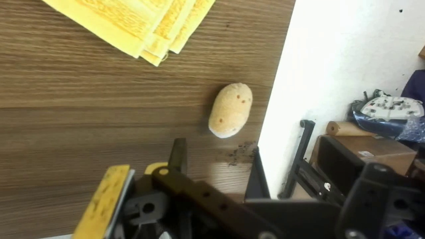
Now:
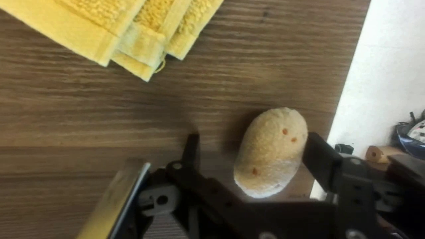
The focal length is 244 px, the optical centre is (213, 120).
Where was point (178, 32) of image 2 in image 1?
[176, 38]
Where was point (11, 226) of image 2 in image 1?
[67, 159]
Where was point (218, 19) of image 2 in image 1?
[199, 29]
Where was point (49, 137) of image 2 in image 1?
[95, 100]
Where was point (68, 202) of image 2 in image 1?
[104, 143]
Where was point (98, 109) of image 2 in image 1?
[126, 83]
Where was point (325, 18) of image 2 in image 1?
[263, 28]
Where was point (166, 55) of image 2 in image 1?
[169, 51]
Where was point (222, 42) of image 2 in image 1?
[202, 43]
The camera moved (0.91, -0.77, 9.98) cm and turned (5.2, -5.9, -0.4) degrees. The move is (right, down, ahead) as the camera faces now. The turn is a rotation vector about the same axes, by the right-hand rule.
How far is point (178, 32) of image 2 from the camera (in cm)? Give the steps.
Same point in image 1: (176, 38)
Lens distortion: small
Without the rotation = (176, 38) rotated by (-5.2, 5.9, 0.4) degrees = (203, 63)
Shift in y = 63 - 32 = 31 px
Pixels from centre = 63 - 120 = -57 px
Depth = (focal length * move down - pixels from centre * move ahead) / shift = (244 * (-0.77) - (-57) * 9.98) / 31 = (-187.88 - (-568.86)) / 31 = 380.98 / 31 = 12.3 cm
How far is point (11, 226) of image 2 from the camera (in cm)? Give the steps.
Same point in image 1: (67, 159)
Lens distortion: small
Without the rotation = (67, 159) rotated by (-5.2, 5.9, 0.4) degrees = (97, 178)
Shift in x = 97 - 11 = 86 px
Pixels from centre = 97 - 213 = -116 px
Depth = (focal length * move right - pixels from centre * move ahead) / shift = (244 * 0.91 - (-116) * 9.98) / 86 = (222.04 - (-1157.68)) / 86 = 1379.72 / 86 = 16.0 cm
